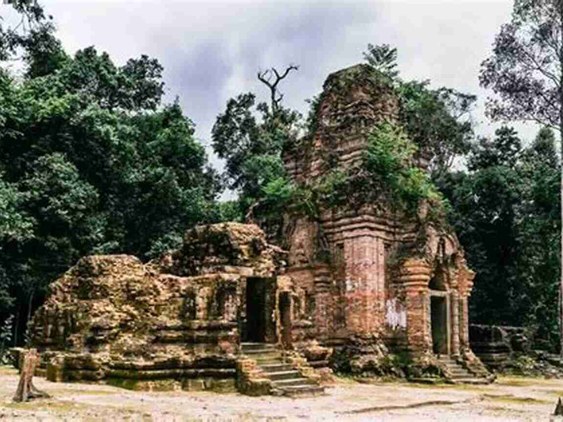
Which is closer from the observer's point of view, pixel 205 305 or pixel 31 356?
pixel 31 356

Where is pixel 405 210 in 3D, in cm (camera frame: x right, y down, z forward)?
(361, -1, 2154)

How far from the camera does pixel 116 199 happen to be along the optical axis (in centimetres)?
3102

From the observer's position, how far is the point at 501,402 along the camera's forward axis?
14.5 m

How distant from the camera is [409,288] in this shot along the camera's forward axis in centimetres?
2043

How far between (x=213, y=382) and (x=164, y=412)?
3.92 meters

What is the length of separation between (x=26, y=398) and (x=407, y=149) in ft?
46.4

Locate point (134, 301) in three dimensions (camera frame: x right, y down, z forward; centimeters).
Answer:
(-310, 191, 1559)

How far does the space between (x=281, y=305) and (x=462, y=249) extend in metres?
8.16

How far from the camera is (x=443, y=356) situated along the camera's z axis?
68.6 ft

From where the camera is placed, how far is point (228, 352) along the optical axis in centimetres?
1450

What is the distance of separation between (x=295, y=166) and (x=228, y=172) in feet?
55.8

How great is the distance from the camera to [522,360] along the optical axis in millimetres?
24929

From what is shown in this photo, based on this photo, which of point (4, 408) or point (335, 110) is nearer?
point (4, 408)

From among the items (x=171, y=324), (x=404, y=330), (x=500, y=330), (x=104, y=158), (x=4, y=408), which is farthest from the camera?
(x=104, y=158)

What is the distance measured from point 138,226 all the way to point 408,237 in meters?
14.5

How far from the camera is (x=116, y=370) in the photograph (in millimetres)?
14116

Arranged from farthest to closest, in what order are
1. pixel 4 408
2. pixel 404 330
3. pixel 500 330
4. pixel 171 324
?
pixel 500 330 → pixel 404 330 → pixel 171 324 → pixel 4 408

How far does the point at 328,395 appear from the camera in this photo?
1440cm

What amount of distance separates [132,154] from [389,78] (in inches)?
482

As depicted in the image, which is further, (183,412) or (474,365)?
(474,365)

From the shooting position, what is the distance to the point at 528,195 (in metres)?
32.7

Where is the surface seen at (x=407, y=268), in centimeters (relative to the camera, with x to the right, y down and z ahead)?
(351, 159, 2051)
